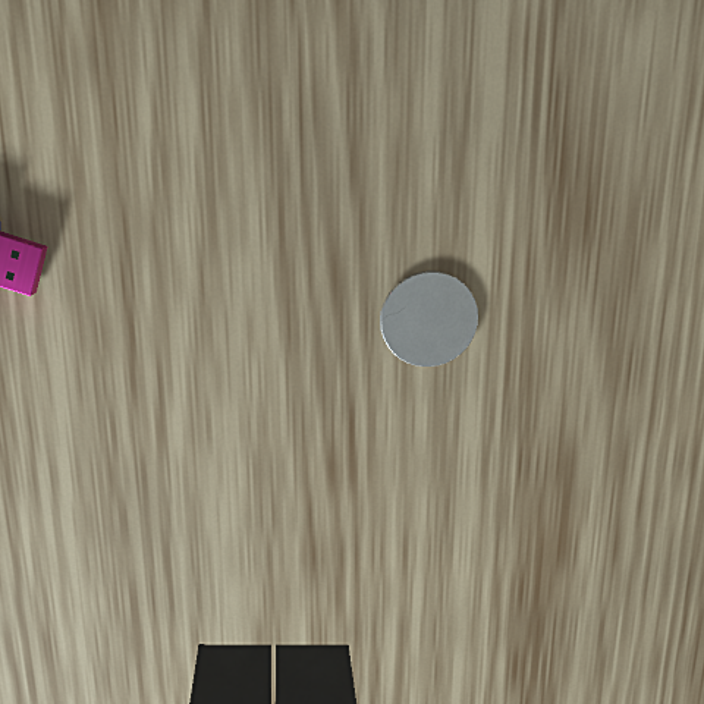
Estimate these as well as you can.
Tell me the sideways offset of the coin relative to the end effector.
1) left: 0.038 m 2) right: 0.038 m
2
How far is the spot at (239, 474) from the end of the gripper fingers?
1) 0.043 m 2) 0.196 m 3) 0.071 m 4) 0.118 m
3
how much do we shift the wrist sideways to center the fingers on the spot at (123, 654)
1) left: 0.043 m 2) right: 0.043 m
1
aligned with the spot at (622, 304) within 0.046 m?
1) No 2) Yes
1
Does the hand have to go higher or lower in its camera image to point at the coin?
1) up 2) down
1
